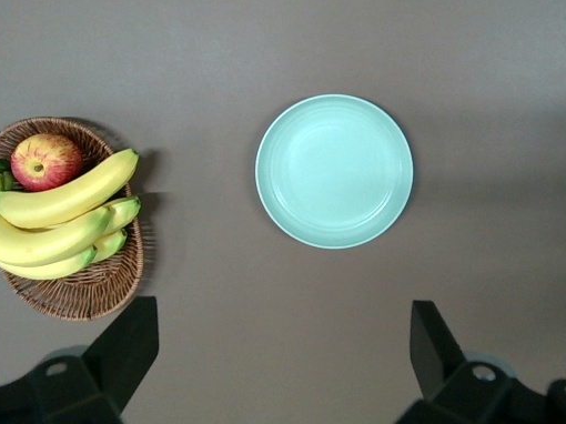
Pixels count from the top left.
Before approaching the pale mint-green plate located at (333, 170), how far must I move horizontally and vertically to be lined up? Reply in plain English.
For the TCP to aim directly at the pale mint-green plate located at (333, 170), the required in-plane correction is 3.8 cm right and 1.7 cm up.
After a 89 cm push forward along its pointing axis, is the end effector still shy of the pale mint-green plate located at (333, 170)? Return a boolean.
false
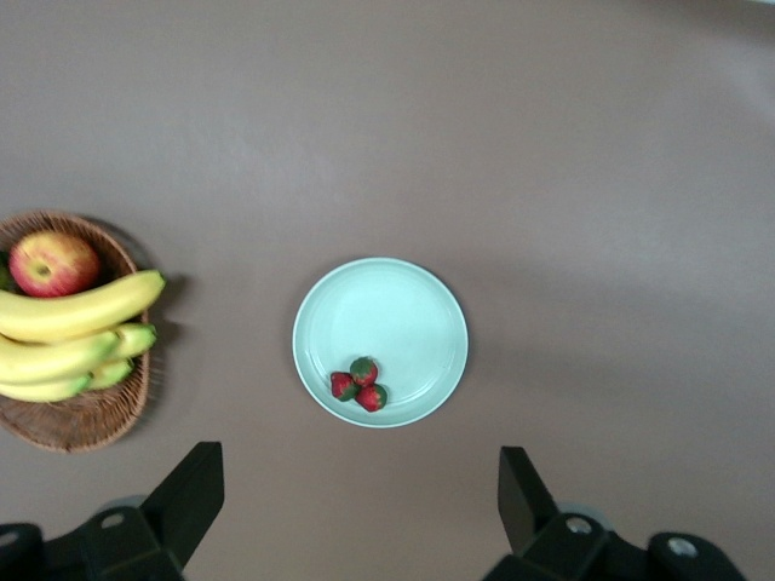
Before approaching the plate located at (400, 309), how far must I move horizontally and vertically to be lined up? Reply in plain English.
For the TCP to aim directly at the plate located at (400, 309), the required in-plane correction is 2.0 cm right and 1.3 cm up.
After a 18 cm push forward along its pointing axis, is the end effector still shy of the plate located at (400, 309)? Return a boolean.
true
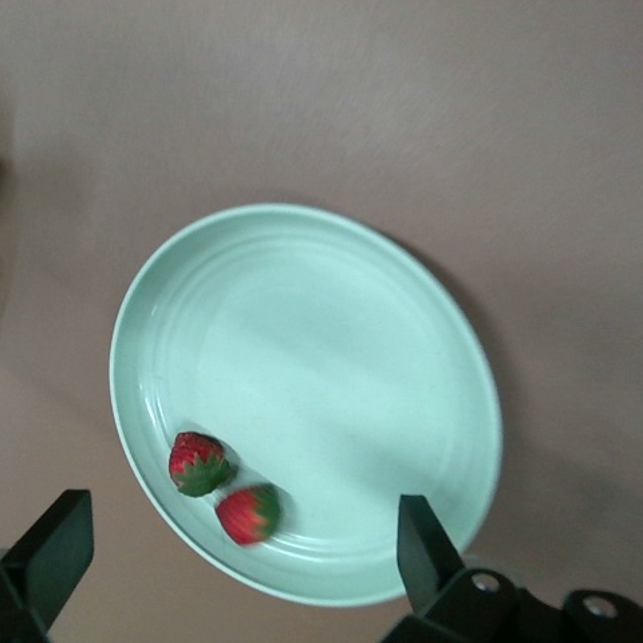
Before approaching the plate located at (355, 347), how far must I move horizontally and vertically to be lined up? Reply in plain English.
For the TCP to aim directly at the plate located at (355, 347), the required in-plane correction is 4.6 cm right and 4.6 cm up.
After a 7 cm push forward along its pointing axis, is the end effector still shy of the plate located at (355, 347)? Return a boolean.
true
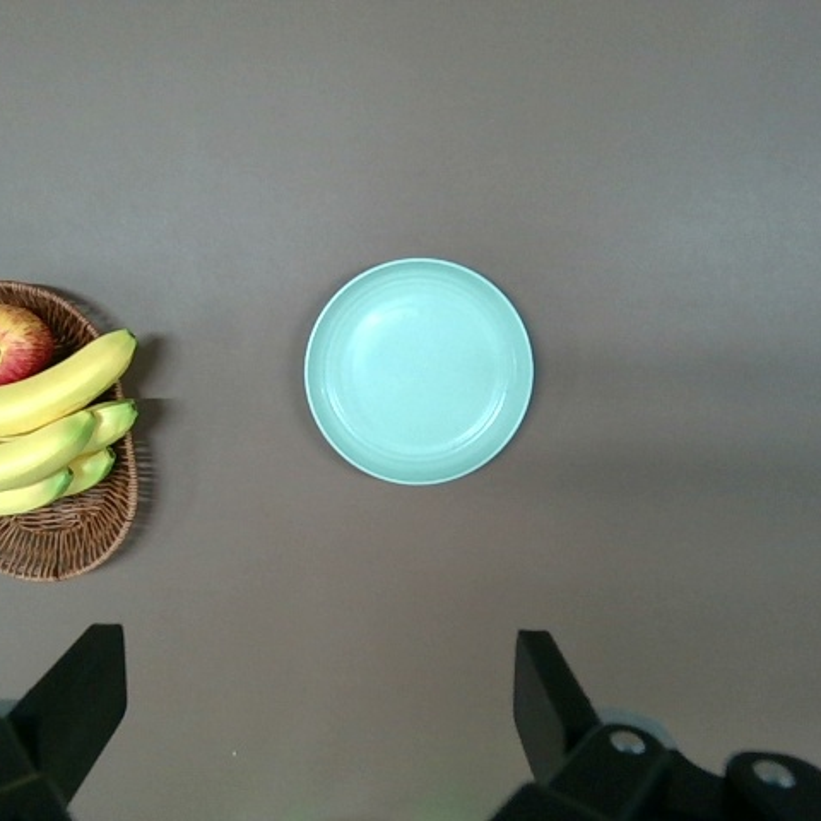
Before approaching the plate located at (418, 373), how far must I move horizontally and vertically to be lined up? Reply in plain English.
For the TCP to aim directly at the plate located at (418, 373), the required in-plane correction is 5.9 cm right and 6.4 cm up.
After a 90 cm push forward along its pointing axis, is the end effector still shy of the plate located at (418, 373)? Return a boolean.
false
